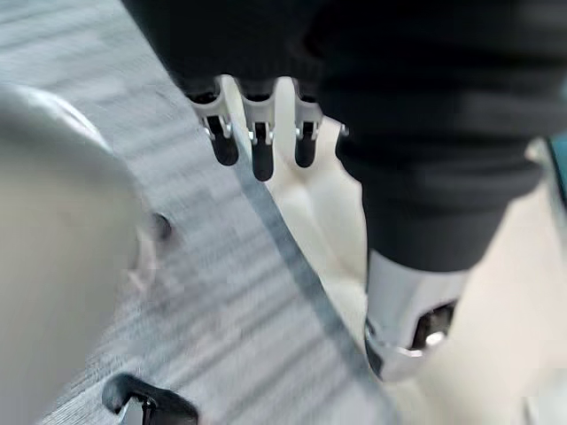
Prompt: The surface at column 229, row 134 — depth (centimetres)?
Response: 15.8 centimeters or so.

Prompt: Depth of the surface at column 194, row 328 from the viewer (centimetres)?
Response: The surface at column 194, row 328 sits about 56.1 centimeters away.

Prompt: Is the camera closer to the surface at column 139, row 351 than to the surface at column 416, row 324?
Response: nope

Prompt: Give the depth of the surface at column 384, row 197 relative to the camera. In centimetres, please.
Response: 6.7 centimeters, roughly.

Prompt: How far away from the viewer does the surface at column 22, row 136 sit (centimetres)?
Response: Roughly 14.8 centimeters.

